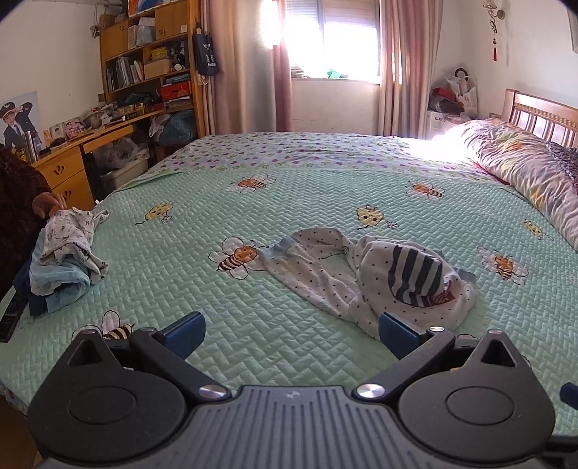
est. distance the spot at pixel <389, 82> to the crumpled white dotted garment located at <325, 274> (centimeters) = 234.5
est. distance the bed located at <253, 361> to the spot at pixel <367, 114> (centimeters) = 250.2
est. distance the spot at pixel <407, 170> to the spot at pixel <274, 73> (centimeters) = 170.0
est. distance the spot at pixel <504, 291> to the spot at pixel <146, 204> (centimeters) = 96.7
